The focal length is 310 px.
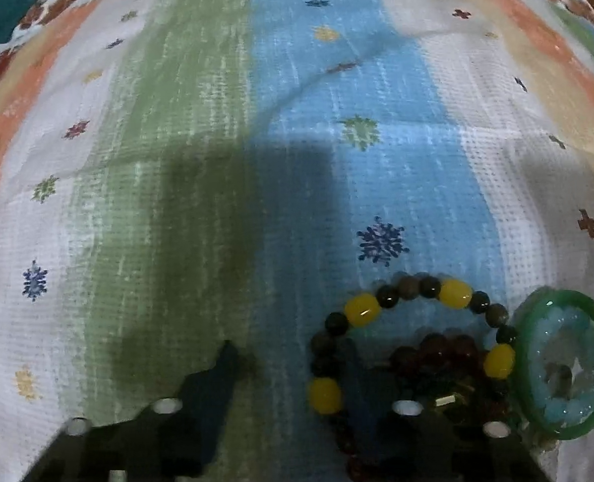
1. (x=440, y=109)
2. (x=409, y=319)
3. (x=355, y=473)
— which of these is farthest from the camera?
(x=440, y=109)

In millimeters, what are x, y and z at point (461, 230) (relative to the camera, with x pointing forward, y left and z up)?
(131, -77, 7)

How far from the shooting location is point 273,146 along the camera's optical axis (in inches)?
5.97

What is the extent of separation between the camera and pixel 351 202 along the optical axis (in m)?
0.14

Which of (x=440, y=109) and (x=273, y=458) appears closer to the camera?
(x=273, y=458)

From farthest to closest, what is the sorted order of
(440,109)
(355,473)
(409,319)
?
1. (440,109)
2. (409,319)
3. (355,473)

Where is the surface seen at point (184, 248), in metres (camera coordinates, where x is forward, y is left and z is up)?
(0.133, 0.050, -0.003)

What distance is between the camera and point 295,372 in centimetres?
11.2

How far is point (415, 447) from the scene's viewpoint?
2.28 inches

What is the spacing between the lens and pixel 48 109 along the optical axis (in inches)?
7.39

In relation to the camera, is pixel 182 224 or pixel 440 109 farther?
pixel 440 109

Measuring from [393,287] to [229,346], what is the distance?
0.231 ft

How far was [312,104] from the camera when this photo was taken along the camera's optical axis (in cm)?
16.0

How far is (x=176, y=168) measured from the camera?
150 millimetres

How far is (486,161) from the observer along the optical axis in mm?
144

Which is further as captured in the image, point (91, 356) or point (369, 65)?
point (369, 65)

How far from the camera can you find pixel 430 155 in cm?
14.7

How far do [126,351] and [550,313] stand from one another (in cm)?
20.0

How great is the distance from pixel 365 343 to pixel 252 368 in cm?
4.6

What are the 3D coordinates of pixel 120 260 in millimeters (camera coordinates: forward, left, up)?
(131, 84, -7)

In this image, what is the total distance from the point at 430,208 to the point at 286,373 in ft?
0.32

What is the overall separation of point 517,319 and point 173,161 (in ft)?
0.62

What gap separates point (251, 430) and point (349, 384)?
0.05 metres
